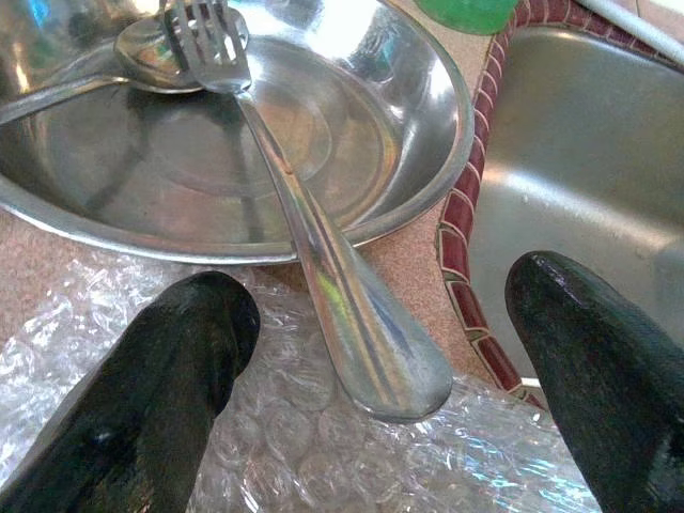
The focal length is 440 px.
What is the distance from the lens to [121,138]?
0.478 feet

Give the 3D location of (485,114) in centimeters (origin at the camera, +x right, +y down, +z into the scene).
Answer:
(7.0, -6.9, 21.0)

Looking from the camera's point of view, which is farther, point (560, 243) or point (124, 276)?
point (560, 243)

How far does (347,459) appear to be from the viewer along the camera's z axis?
0.304 ft

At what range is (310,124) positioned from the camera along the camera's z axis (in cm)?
17.3

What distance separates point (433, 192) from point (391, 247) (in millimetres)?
26

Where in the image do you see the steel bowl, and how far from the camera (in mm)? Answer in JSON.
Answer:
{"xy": [423, 128], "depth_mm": 159}

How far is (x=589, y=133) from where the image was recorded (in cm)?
35.4

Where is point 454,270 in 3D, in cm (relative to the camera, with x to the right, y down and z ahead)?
(3.9, 0.5, 14.8)

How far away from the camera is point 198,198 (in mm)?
142

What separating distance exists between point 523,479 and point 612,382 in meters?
0.04

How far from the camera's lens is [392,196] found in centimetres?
14.9

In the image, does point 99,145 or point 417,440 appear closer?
point 417,440

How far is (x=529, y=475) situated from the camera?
0.10 m

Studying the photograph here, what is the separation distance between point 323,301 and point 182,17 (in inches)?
5.58

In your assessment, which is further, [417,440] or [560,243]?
[560,243]

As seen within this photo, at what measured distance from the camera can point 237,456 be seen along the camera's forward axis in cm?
8.9

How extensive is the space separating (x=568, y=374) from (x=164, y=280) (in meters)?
0.09
